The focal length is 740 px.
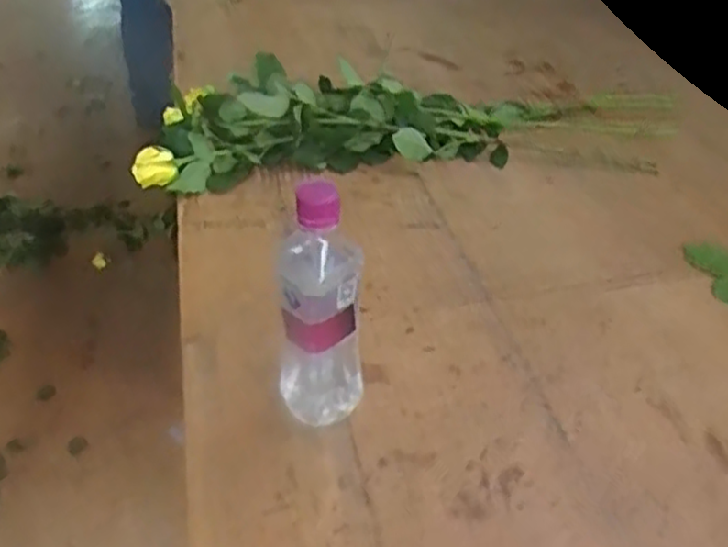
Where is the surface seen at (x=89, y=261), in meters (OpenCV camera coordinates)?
(-0.758, -0.034, 2.032)

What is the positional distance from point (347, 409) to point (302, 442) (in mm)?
47

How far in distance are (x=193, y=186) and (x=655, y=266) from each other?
0.516m

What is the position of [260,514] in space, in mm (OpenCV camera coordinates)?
(-72, 168, 515)

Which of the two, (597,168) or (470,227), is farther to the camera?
(597,168)

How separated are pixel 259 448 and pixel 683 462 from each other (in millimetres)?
324

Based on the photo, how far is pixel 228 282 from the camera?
72.4 centimetres

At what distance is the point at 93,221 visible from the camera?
7.059 feet

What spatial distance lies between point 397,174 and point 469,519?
47.6 cm

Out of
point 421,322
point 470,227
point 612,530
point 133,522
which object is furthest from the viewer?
point 133,522

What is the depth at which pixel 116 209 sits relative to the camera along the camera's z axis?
2.158 meters

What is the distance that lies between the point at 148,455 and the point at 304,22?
1.144 meters

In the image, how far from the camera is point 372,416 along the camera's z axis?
1.934ft

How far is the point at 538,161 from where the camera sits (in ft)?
2.949

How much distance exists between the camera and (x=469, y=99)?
1038mm

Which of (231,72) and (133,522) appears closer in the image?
(231,72)

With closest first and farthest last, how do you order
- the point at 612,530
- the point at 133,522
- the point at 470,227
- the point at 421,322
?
the point at 612,530
the point at 421,322
the point at 470,227
the point at 133,522

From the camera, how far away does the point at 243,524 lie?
0.508m

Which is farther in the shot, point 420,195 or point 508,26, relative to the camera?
point 508,26

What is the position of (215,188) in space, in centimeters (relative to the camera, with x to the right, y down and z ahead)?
(-17.3, -9.8, 85.3)

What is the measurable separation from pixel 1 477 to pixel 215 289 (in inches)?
46.57

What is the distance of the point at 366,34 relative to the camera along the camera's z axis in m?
1.188

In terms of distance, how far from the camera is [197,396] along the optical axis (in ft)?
2.004
